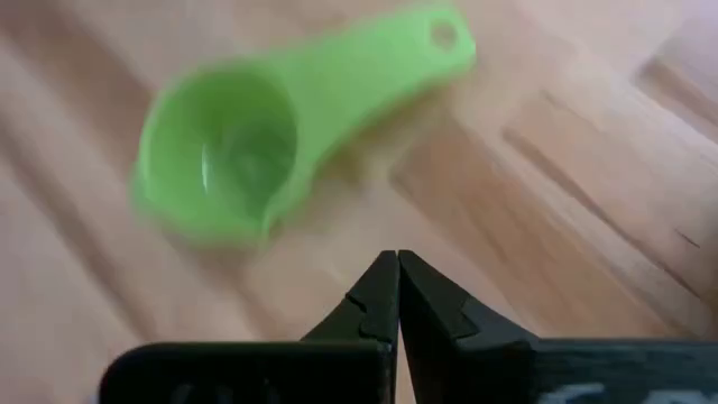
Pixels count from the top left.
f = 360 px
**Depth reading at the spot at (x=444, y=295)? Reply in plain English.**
7.4 centimetres.

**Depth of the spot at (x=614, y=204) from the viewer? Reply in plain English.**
Approximately 13.5 centimetres.

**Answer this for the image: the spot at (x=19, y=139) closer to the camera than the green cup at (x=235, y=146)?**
no

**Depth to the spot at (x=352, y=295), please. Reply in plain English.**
7.5 centimetres or so.

